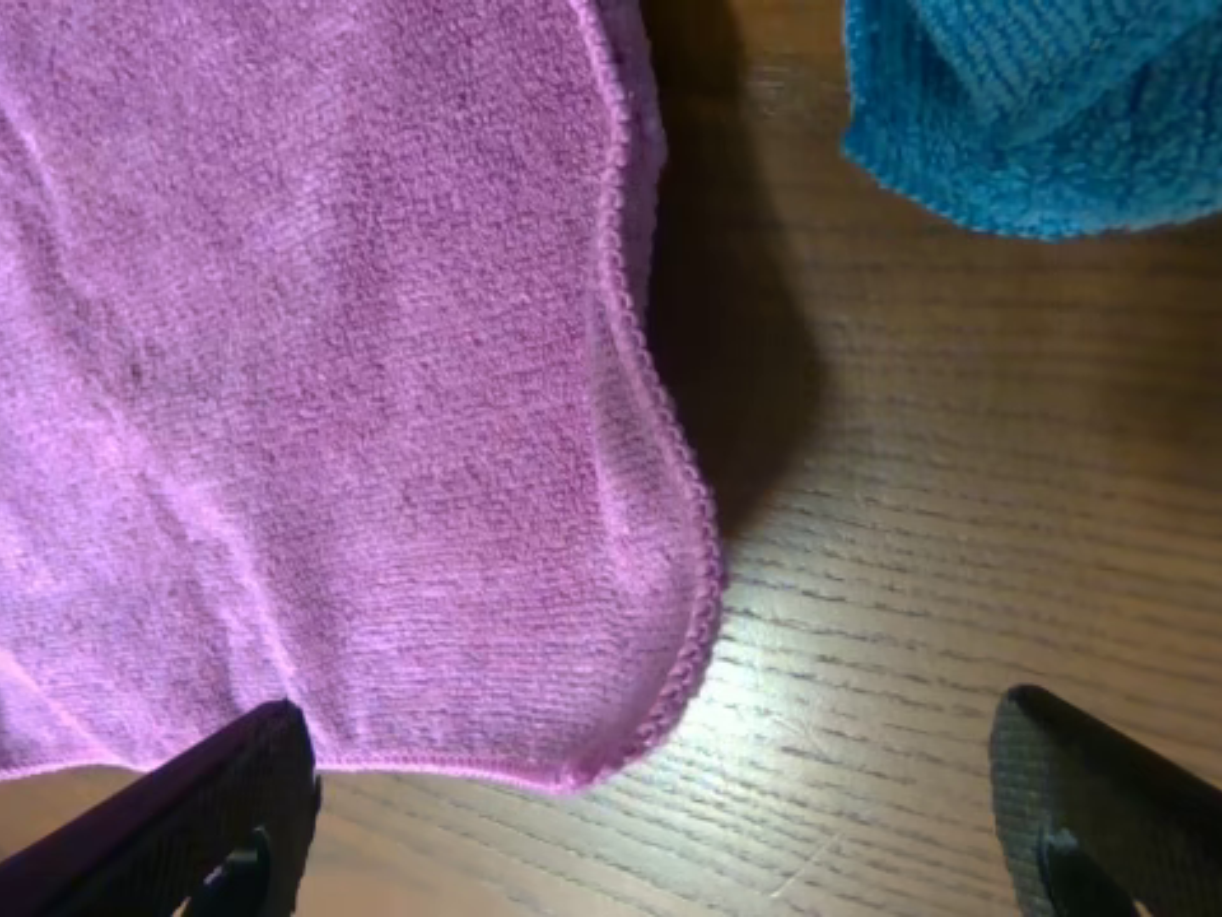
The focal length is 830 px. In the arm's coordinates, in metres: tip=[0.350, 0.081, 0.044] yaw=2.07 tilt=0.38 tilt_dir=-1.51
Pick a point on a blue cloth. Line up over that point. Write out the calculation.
Blue cloth: pixel (1062, 115)
Going straight down, the gripper lands at: (717, 617)
Offset right in the picture ≈ 0.039 m
Offset up in the picture ≈ 0.072 m
Picture right, in the arm's axes = (cos(yaw), sin(yaw)) = (cos(2.07), sin(2.07)) = (-0.479, 0.878)
Picture up, in the arm's axes = (-sin(yaw), cos(yaw)) = (-0.878, -0.479)
Move = offset right * picture right + offset up * picture up = 0.039 * (-0.479, 0.878) + 0.072 * (-0.878, -0.479) = (-0.082, 0.000) m
Target = tip + move = (0.350, 0.081) + (-0.082, 0.000) = (0.268, 0.081) m
Length of the move = sqrt((-0.082)^2 + 0.000^2) = 0.082 m
Lined up already (within 0.02 m)? 0.082 >= 0.02, so no
